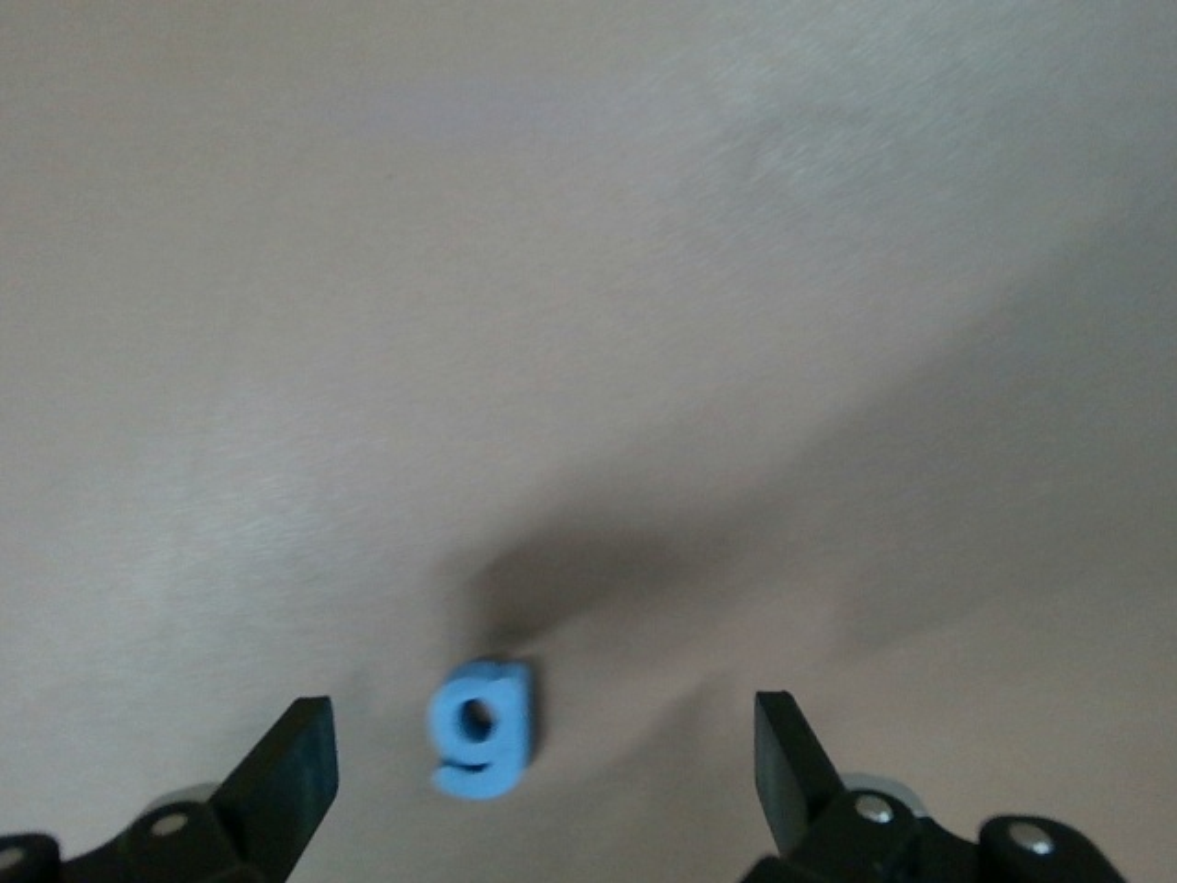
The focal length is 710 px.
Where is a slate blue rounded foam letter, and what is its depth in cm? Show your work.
Pixel: (480, 712)
Opposite edges: (479, 661), (479, 799)
Apparent span = 799 − 661 = 138 px
Real span ≈ 3.5 cm
Depth = focal length × real span ÷ apparent span = 710 × 3.5 ÷ 138 = 18.0 cm
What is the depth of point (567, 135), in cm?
16.8
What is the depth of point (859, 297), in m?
0.168
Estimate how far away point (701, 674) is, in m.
0.181
